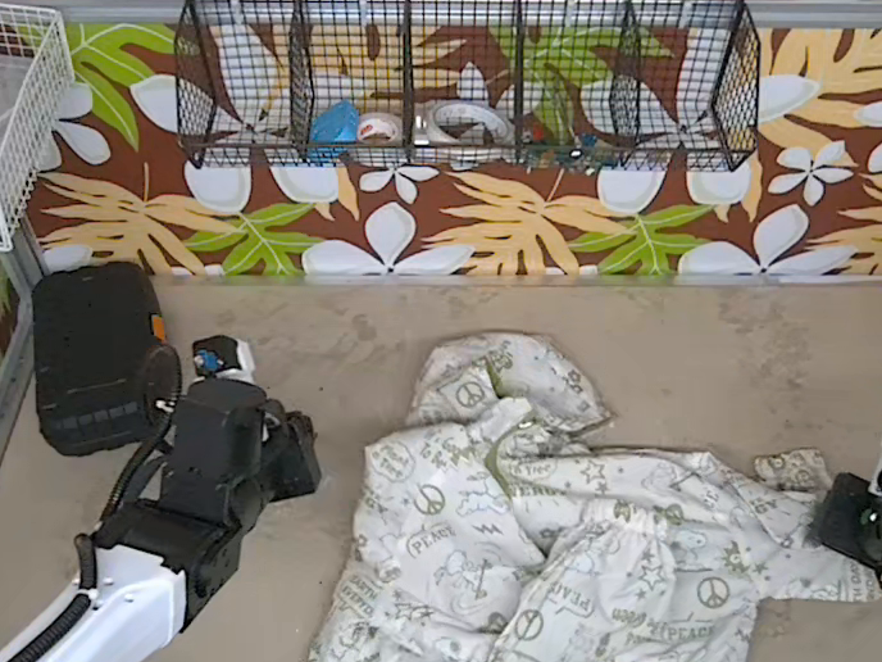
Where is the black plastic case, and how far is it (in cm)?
(101, 366), 106.5 cm
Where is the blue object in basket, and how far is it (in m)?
(336, 122), 0.945 m
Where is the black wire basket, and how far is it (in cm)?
(414, 59), 99.1 cm
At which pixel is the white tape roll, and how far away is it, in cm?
(498, 125), 99.2 cm
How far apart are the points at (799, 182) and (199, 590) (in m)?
0.89
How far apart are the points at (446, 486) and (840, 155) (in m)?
0.65
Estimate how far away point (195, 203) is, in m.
1.18
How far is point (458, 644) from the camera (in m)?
0.85
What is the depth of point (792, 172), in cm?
114.5
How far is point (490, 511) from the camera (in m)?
0.89
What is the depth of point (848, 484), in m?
0.82
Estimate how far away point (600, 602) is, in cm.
86.5
